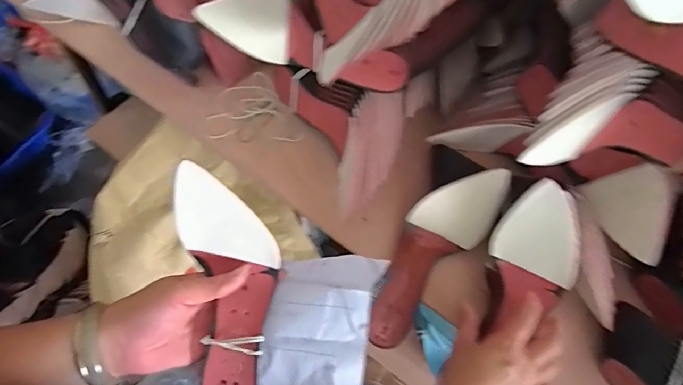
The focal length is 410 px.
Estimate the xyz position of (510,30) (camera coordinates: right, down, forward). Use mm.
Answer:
(258, -247, 657)

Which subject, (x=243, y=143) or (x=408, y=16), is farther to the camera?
(x=243, y=143)

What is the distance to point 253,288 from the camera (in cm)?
36.2

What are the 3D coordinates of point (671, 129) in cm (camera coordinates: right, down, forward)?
(32.8, -6.3, 43.4)

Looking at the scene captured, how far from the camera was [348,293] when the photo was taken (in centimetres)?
34.6

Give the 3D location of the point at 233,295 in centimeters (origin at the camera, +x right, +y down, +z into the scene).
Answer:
(-9.7, 9.3, 36.2)

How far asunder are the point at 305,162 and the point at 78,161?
4.434 ft

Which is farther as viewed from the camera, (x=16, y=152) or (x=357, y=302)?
(x=16, y=152)

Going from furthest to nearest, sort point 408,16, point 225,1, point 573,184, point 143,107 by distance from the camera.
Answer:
point 143,107 > point 573,184 > point 225,1 > point 408,16

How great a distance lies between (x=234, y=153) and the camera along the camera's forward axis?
0.577 metres

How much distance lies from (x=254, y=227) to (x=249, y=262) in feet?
0.130

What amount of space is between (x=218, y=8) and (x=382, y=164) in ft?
0.900

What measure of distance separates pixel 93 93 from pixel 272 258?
149.4 cm

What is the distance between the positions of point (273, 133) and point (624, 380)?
514mm

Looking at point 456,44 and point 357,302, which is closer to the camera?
point 357,302

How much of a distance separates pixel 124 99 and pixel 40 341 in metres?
0.984

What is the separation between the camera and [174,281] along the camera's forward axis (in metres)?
0.343

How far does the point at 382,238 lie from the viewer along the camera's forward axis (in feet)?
1.953

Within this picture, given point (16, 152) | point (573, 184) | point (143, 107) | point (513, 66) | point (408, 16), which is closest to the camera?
point (408, 16)

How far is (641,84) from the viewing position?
1.378 ft

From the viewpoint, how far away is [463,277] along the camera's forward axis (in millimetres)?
519

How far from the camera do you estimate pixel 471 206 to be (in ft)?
1.664

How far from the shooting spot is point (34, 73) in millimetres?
1411
